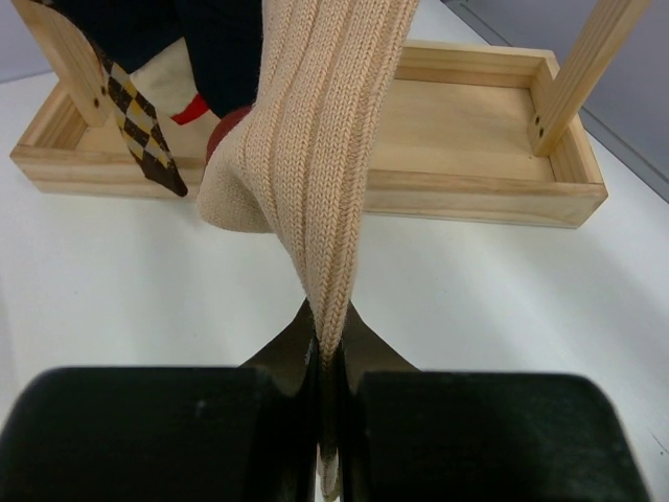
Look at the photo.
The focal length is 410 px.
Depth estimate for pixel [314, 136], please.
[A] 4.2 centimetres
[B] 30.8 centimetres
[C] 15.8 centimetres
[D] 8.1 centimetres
D

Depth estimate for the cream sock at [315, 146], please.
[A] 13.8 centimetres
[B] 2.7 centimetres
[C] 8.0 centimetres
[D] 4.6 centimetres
C

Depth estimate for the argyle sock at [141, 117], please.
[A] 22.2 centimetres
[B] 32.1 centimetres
B

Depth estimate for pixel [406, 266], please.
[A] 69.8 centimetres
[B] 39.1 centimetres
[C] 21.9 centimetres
B

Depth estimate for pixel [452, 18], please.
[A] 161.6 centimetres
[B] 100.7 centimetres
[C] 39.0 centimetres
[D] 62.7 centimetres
D

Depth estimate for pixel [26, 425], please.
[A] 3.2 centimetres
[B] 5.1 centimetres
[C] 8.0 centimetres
A

